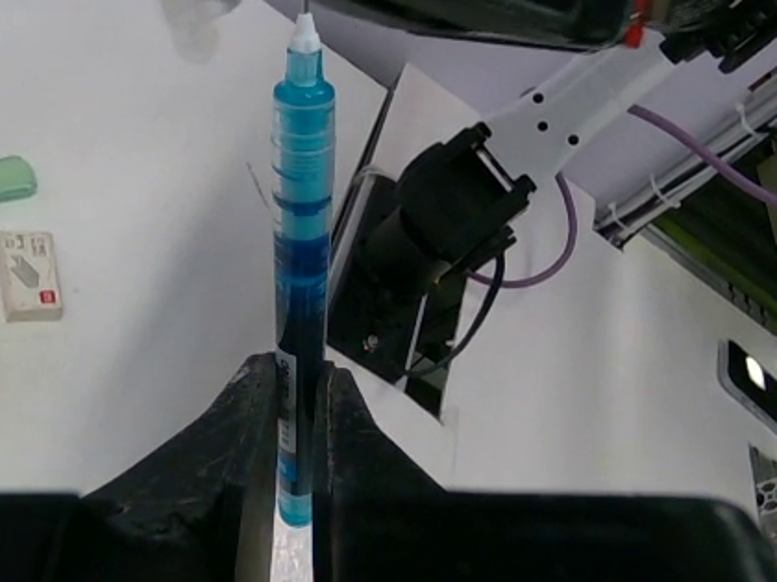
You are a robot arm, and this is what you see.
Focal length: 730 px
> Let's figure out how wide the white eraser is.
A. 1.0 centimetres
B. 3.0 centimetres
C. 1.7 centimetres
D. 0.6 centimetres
B
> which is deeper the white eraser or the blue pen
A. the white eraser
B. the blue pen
A
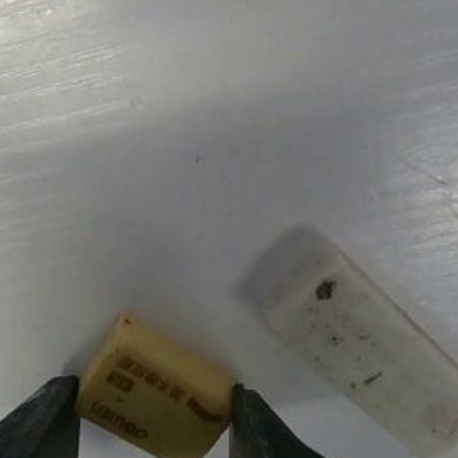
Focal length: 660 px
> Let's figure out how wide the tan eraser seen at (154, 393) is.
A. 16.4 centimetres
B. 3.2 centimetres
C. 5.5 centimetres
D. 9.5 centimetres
B
